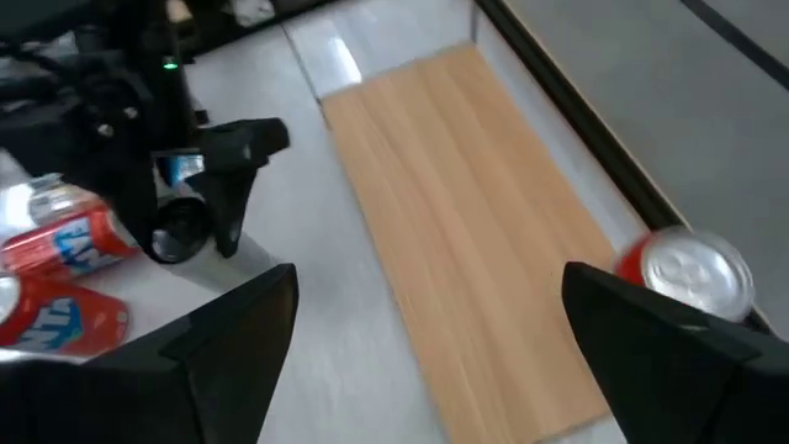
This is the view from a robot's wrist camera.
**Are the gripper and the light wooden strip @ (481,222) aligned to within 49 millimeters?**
Nope

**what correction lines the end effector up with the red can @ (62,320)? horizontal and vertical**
Left: 305 millimeters, down: 150 millimeters

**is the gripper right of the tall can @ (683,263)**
Nope

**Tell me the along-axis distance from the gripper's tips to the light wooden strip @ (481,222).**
266 millimeters

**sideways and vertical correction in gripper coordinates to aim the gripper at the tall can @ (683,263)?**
Right: 154 millimeters, down: 46 millimeters

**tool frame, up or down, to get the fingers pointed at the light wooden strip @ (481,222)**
Down

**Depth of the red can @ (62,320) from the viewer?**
352 millimeters

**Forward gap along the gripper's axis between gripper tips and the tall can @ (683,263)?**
109 millimeters

